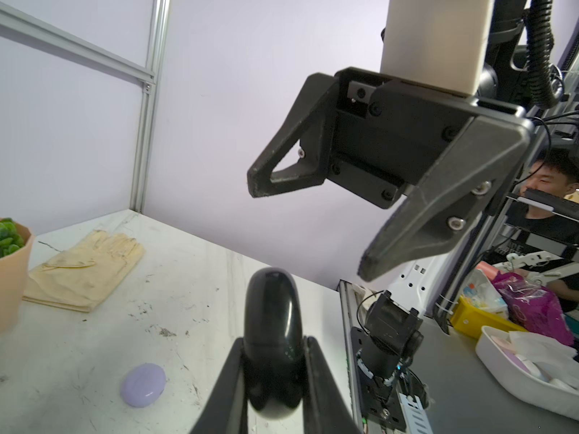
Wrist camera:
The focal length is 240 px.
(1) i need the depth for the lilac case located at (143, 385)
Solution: About 30.8cm.
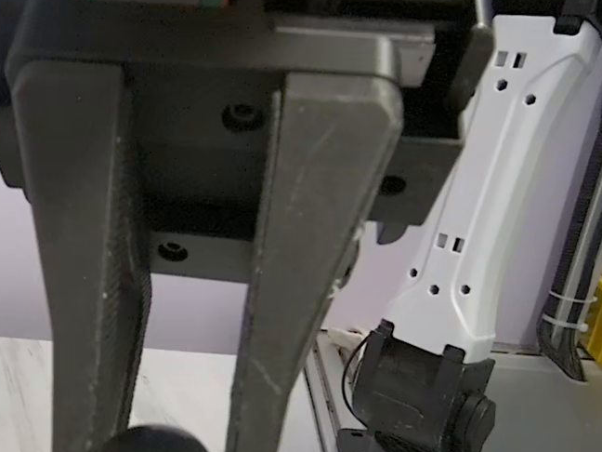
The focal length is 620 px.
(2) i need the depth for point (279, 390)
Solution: About 10.2cm.
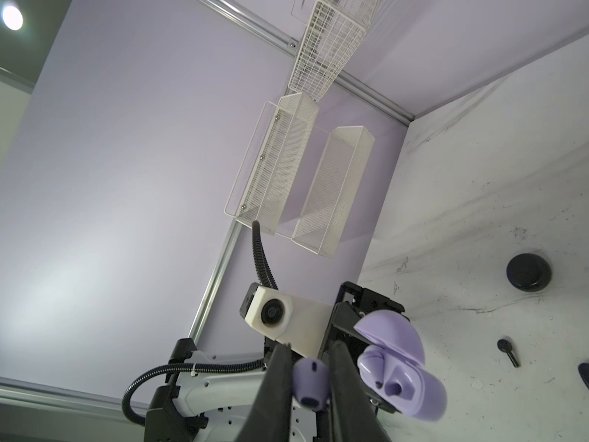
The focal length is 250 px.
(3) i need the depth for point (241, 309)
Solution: About 23.1cm.
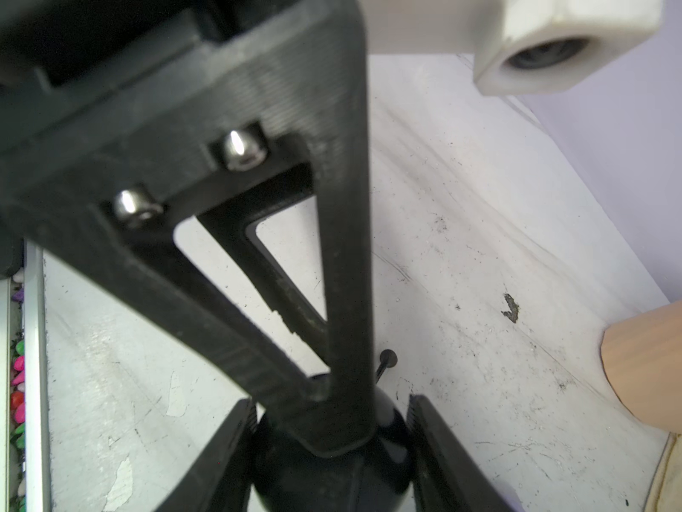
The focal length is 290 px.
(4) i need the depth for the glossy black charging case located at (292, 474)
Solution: About 8.0cm.
